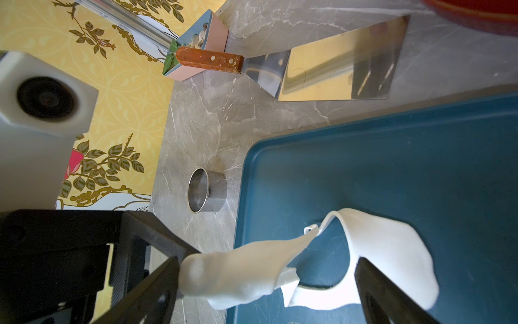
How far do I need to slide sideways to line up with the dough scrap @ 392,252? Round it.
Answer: 4 inches right
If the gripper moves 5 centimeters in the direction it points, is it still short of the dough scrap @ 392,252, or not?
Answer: nope
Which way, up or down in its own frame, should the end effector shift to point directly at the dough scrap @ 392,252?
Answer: down
